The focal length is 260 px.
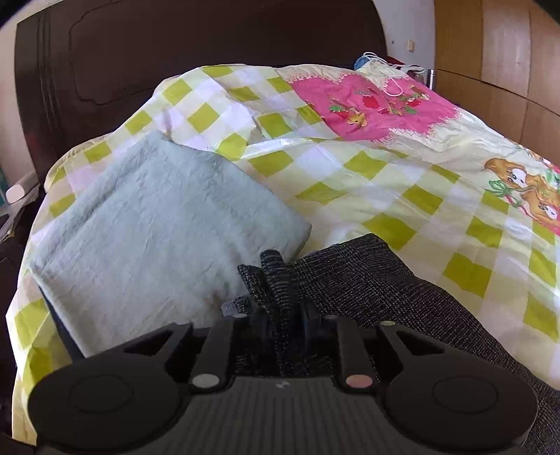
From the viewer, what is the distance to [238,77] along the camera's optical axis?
51.0cm

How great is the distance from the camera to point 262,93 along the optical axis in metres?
0.52

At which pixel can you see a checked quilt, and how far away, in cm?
(350, 182), 37.7 cm

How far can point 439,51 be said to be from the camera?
4.637 feet

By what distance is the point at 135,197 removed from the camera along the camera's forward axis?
8.48 inches

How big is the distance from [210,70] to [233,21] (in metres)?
0.34

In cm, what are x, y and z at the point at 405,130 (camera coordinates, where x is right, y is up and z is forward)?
(31.8, 29.1, 57.8)

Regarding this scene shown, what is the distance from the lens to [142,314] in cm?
16.3

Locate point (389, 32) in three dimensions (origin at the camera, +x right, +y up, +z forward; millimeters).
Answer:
(647, 1280, 1105)

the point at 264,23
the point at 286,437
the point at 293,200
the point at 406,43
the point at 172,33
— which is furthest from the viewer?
the point at 406,43

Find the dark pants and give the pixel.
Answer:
(368, 280)

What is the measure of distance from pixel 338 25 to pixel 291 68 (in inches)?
21.84

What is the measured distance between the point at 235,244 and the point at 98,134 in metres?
0.66

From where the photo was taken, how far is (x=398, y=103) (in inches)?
30.32

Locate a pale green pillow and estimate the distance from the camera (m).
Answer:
[158, 223], 0.211 m

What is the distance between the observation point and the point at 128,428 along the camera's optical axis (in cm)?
3.6

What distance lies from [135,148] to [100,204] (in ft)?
0.24

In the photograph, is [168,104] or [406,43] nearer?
[168,104]

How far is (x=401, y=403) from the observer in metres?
0.05

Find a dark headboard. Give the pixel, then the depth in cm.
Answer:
(175, 53), 57.1 cm

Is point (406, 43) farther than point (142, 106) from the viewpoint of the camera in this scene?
Yes
